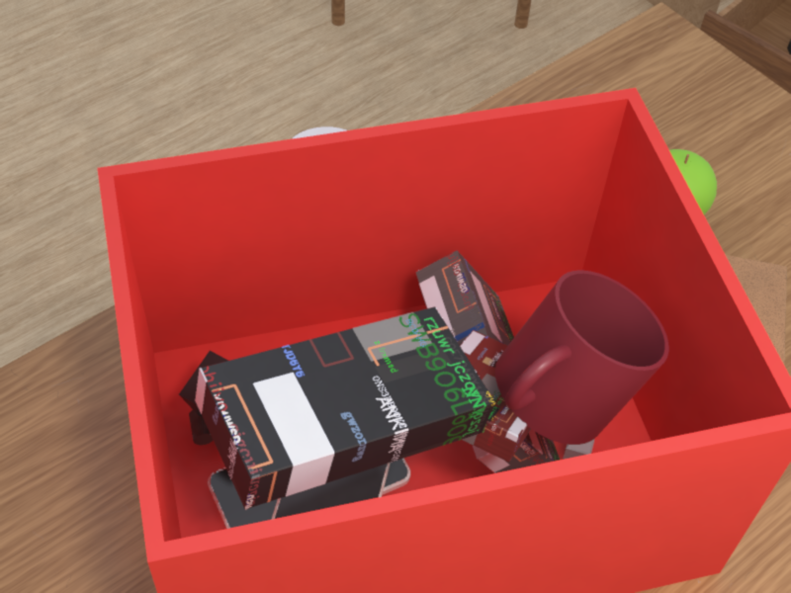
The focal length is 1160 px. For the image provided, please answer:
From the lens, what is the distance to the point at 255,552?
652 mm

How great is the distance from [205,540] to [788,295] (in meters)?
0.623

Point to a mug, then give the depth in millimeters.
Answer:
[572, 365], 749 millimeters

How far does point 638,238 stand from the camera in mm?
892

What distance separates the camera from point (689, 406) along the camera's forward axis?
85.1cm

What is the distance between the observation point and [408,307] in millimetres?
1010

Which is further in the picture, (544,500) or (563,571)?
(563,571)

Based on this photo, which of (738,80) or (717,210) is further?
(738,80)

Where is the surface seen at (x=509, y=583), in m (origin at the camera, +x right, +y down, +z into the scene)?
(0.077, 0.195, 0.785)

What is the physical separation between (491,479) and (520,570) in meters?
0.133

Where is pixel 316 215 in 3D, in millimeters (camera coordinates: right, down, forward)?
(-60, -62, 884)

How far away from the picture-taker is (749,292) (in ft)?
3.123

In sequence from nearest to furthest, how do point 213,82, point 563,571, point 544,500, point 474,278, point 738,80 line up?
1. point 544,500
2. point 563,571
3. point 474,278
4. point 738,80
5. point 213,82

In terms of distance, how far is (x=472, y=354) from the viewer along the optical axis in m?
0.842

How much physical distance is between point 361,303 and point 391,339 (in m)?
0.223

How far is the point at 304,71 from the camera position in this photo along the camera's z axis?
2.300m

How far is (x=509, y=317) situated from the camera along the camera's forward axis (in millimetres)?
1008

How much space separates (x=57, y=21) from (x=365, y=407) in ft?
6.160
